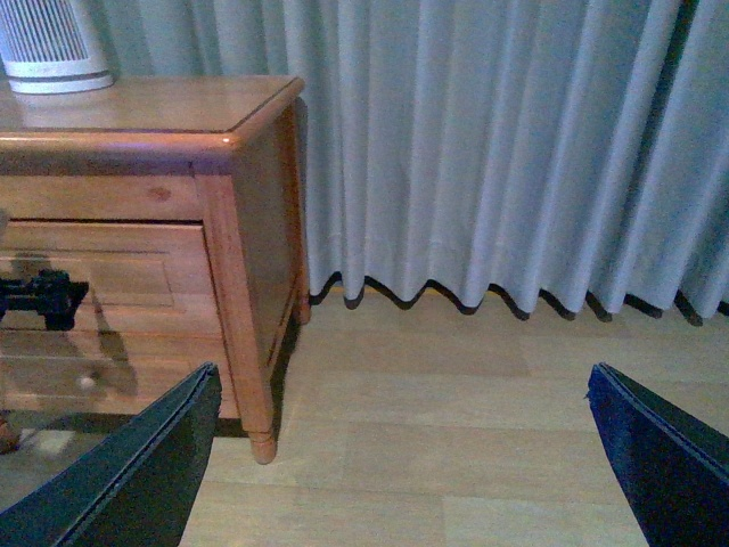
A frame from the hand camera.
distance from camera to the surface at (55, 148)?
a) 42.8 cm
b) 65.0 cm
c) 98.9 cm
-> a)
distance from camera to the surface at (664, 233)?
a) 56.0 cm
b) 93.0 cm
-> b)
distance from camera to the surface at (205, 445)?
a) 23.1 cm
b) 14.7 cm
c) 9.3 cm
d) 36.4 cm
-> c)
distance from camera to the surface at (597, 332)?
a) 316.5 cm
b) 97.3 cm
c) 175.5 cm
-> b)
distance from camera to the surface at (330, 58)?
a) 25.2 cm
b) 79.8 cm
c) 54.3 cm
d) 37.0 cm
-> b)
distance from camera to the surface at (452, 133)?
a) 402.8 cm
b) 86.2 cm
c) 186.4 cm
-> b)
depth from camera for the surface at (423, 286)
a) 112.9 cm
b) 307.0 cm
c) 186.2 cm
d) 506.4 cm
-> a)
